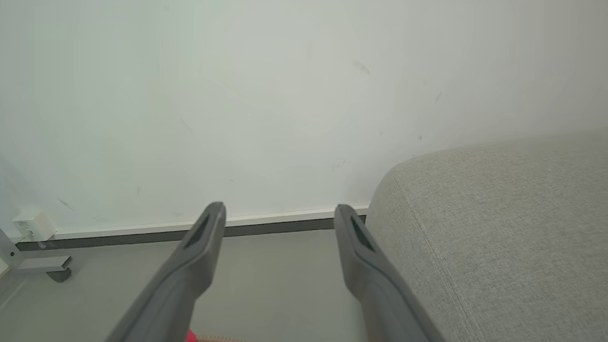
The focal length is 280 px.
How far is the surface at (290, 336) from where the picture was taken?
0.546 metres
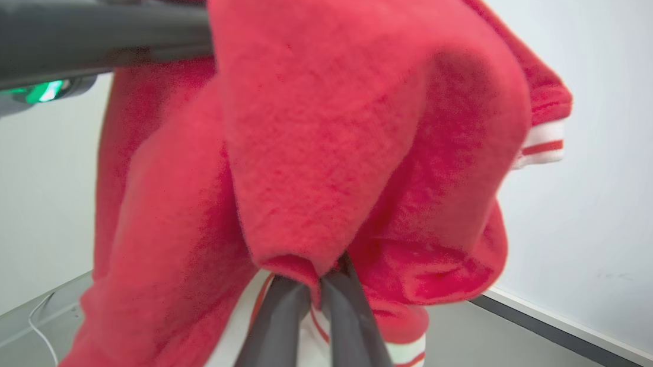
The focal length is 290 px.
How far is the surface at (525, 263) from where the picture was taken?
0.592 metres
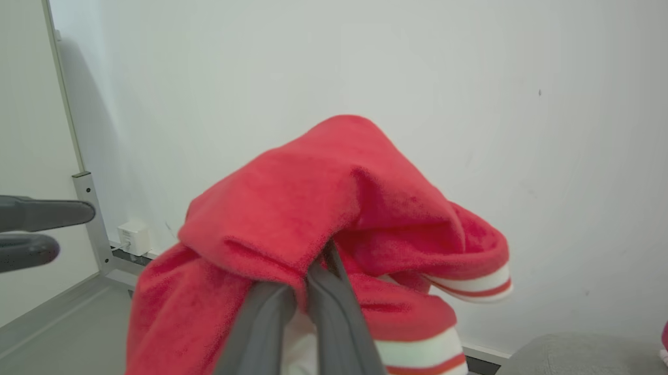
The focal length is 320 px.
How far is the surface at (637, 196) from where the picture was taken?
0.512 metres
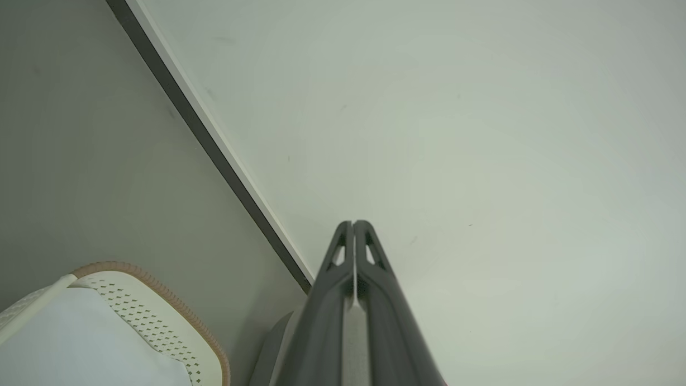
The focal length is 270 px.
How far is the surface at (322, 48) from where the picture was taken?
0.555 metres
